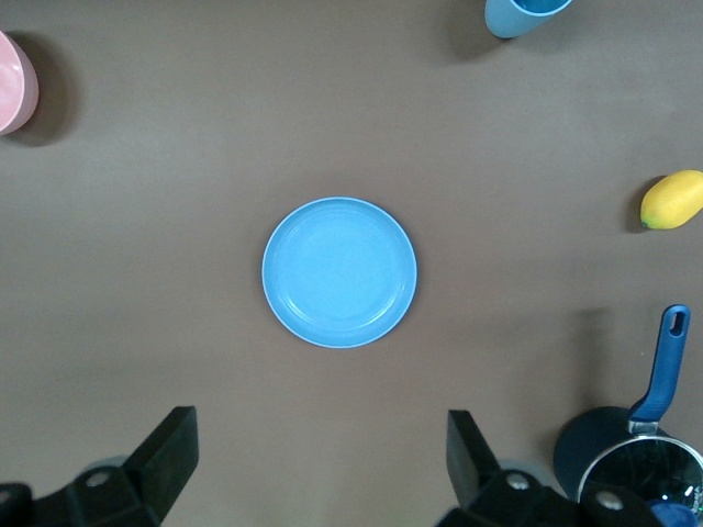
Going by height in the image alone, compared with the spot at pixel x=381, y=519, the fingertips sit higher.
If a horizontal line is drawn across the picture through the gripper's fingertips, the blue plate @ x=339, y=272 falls above it.
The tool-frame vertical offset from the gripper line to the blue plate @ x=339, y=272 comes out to 0.4 centimetres up.
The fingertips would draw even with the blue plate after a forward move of 39.7 centimetres.
